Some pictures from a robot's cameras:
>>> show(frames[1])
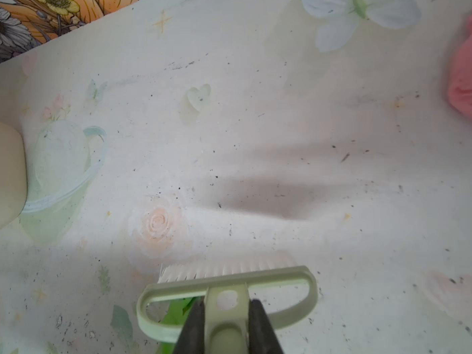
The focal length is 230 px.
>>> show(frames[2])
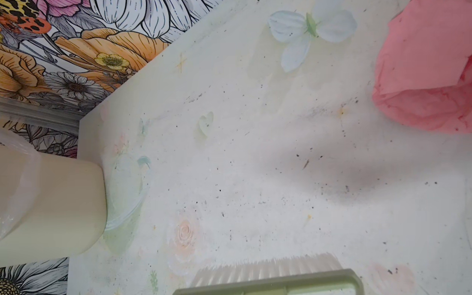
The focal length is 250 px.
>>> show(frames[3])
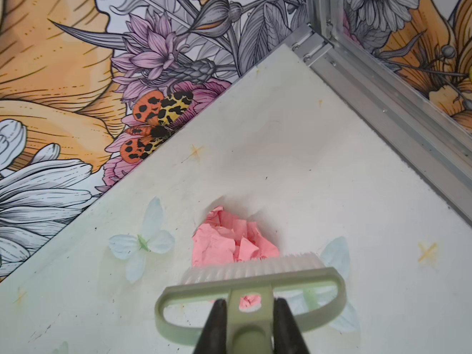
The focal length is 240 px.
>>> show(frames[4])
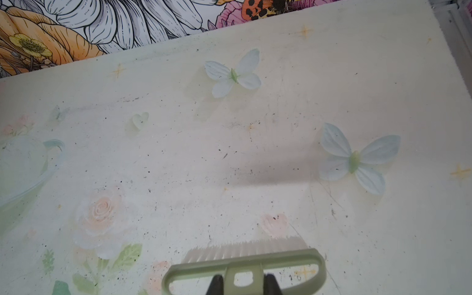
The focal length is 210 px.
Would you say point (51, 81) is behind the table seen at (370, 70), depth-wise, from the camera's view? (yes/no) Yes
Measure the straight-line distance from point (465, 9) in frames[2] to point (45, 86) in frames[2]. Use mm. 796 millimeters
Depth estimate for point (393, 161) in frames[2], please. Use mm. 197 millimeters
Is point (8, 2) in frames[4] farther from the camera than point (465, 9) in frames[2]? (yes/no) Yes
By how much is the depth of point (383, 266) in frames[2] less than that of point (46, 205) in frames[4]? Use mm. 184 millimeters
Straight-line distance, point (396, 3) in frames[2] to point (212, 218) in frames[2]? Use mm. 300 millimeters
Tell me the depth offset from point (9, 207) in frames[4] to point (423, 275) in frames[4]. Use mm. -171 millimeters
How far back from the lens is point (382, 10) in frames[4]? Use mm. 365 millimeters
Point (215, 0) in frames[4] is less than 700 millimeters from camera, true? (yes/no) Yes
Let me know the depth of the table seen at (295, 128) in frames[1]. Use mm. 237 millimeters
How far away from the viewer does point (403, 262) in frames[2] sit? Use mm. 176 millimeters
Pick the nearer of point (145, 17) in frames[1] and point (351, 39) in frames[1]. Point (351, 39) in frames[1]
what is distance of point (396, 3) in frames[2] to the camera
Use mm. 220 millimeters
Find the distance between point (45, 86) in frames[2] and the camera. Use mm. 678 millimeters
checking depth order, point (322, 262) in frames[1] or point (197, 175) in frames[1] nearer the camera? Point (322, 262) in frames[1]
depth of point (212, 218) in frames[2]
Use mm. 343 millimeters
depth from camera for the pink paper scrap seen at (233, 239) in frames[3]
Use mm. 264 millimeters
